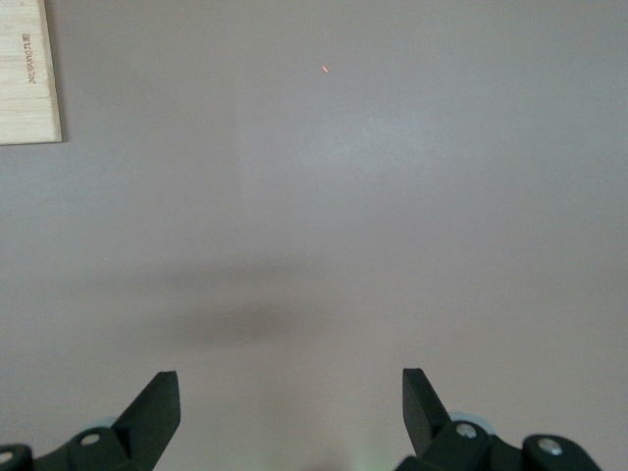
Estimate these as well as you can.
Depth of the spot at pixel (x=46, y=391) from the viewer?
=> 63.7 cm.
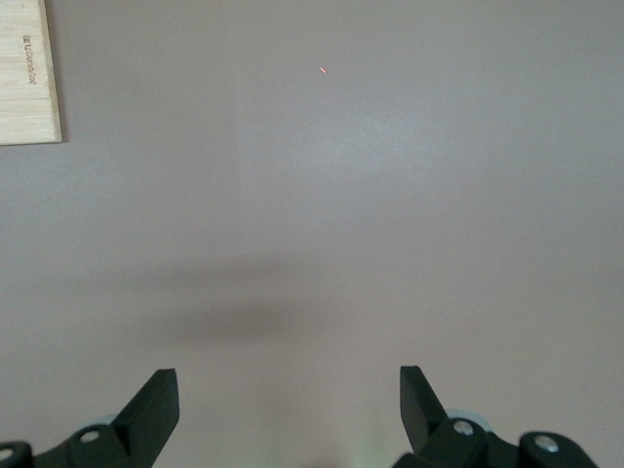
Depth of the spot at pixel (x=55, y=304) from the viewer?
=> 62.2 cm.
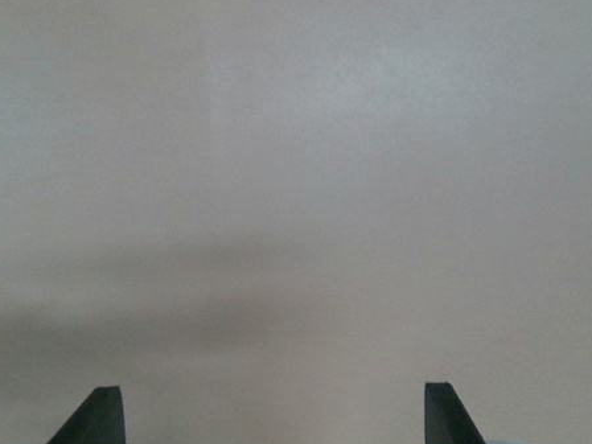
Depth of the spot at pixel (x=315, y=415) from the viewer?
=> 65.4 cm.
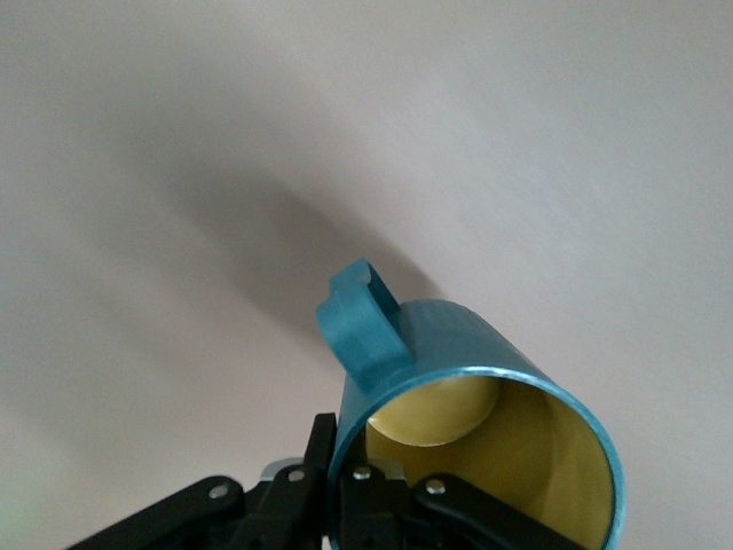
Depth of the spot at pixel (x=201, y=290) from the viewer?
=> 28.2 cm.
